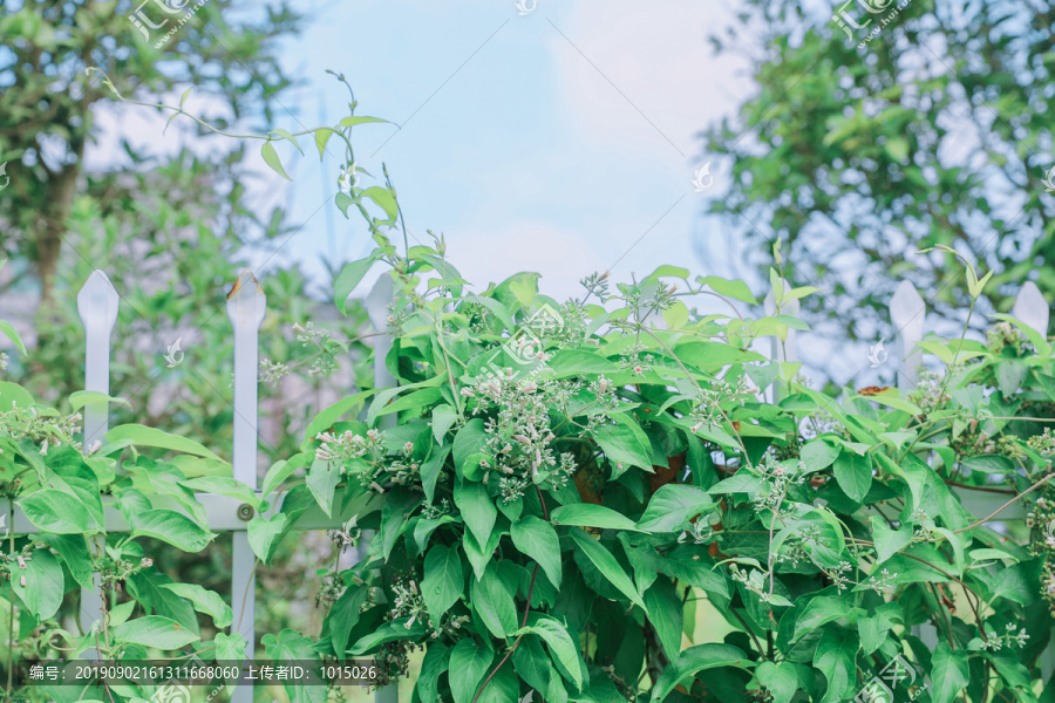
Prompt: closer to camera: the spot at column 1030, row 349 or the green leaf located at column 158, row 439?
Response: The green leaf located at column 158, row 439 is closer to the camera.

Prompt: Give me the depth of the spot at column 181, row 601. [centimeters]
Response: Somewhere near 77.1cm.

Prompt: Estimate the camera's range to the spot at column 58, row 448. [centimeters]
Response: Its depth is about 73.3cm.

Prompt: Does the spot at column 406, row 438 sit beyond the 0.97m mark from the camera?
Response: no

